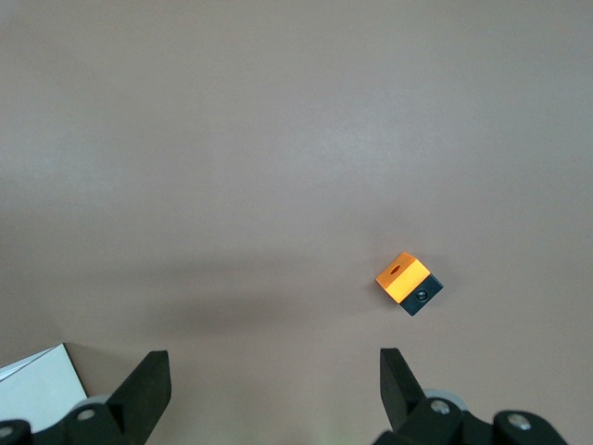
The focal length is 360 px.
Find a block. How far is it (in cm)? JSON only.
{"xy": [406, 278], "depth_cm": 57.0}
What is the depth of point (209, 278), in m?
0.648
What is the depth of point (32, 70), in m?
0.614
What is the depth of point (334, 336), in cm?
65.8
